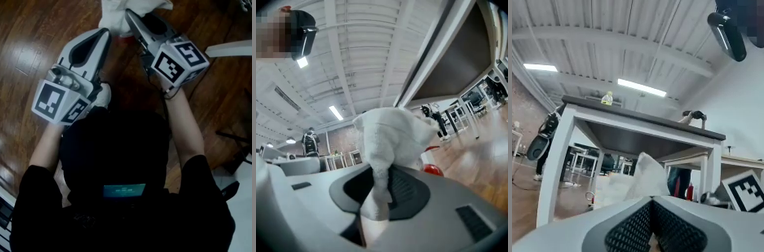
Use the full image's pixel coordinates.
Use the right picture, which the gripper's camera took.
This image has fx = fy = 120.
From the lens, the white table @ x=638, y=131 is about 0.55 meters away.
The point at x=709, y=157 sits 0.58 meters from the camera.
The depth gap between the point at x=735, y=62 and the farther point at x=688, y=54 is 0.60 meters.
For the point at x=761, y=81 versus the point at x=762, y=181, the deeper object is the point at x=761, y=81.
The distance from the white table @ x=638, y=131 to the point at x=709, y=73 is 2.74 meters.
